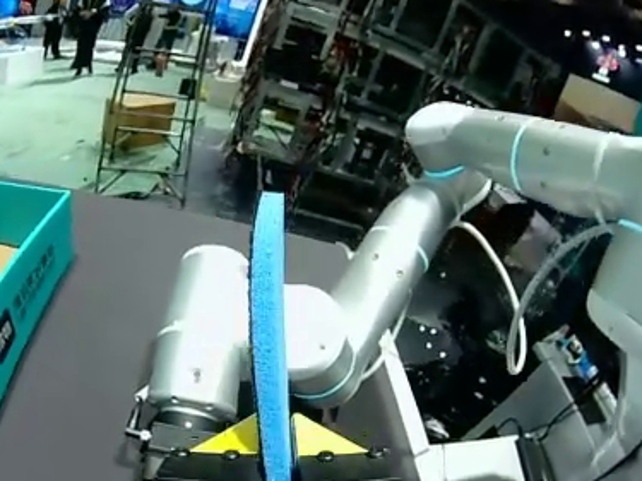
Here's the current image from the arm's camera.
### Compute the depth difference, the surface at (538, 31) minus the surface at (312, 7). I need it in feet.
10.0

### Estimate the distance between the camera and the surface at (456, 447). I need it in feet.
2.6

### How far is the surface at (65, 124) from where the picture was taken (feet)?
9.3

